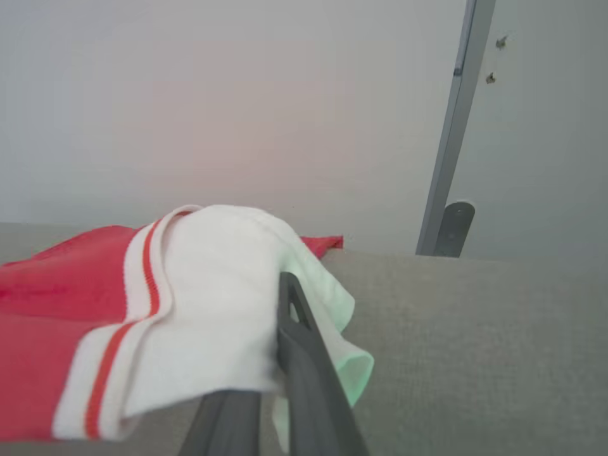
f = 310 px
Camera-to-grey metal post at pixel x=452, y=126 range?
A: 877 millimetres
B: 202 millimetres
C: 421 millimetres
C
Camera-to-spot at pixel x=303, y=126 range?
A: 404 millimetres
B: 583 millimetres
A
Camera-to-spot at pixel x=49, y=189 range?
A: 519 millimetres
B: 230 millimetres
C: 153 millimetres
D: 345 millimetres
A
Camera-to-spot at pixel x=550, y=75 range?
A: 42 millimetres
B: 178 millimetres
C: 86 millimetres
D: 367 millimetres
D
Camera-to-spot at pixel x=601, y=284 range?
A: 167 millimetres
B: 291 millimetres
C: 96 millimetres
B
Camera-to-spot at pixel x=386, y=177 range?
A: 709 millimetres
B: 444 millimetres
B
Give me the range from the camera to the spot at pixel x=520, y=406.
A: 772 millimetres
B: 406 millimetres
C: 214 millimetres
D: 1468 millimetres
C
From this vantage point, how far off is the spot at pixel x=537, y=132?
A: 679 millimetres
B: 250 millimetres
C: 412 millimetres
D: 152 millimetres
C
